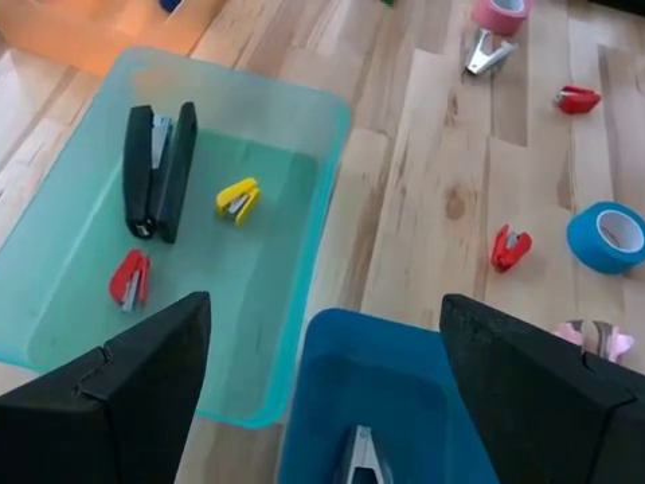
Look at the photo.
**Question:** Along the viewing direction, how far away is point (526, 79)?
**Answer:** around 52.2 centimeters

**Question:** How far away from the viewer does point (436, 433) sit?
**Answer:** around 30.9 centimeters

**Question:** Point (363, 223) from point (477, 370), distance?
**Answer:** around 29.2 centimeters

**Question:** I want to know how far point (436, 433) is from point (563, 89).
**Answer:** around 40.6 centimeters

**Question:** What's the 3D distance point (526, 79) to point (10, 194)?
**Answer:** around 54.4 centimeters

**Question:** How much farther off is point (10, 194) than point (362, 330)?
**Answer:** around 4.5 centimeters

